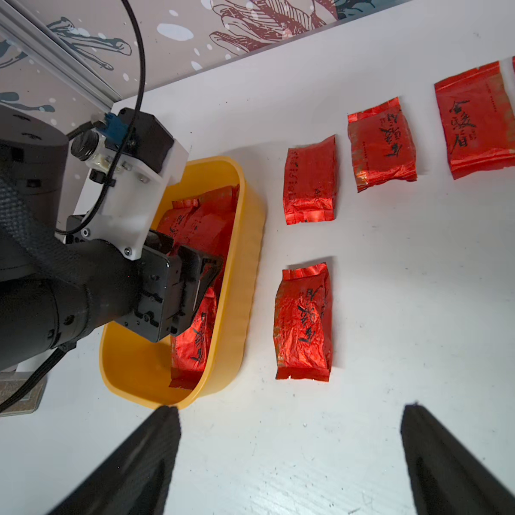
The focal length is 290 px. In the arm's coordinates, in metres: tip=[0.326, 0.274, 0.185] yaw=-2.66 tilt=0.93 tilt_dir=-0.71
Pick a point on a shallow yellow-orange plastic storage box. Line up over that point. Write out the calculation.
Shallow yellow-orange plastic storage box: at (136, 362)
Spot straight below the gripper: (381, 394)
Error right in the picture ≈ -0.264 m
Error up in the picture ≈ 0.025 m
Picture right, in the arm's axes = (cos(yaw), sin(yaw)) = (cos(-2.66), sin(-2.66)) = (-0.886, -0.463)
Picture up, in the arm's axes = (-sin(yaw), cos(yaw)) = (0.463, -0.886)
Move = error right * picture right + error up * picture up = -0.264 * (-0.886, -0.463) + 0.025 * (0.463, -0.886) = (0.245, 0.100) m
New position = tip + move = (0.326, 0.274) + (0.245, 0.100) = (0.571, 0.374) m
Length of the move = sqrt(0.245^2 + 0.100^2) = 0.265 m
Lined up to begin with (within 0.02 m)? 0.265 >= 0.02, so no
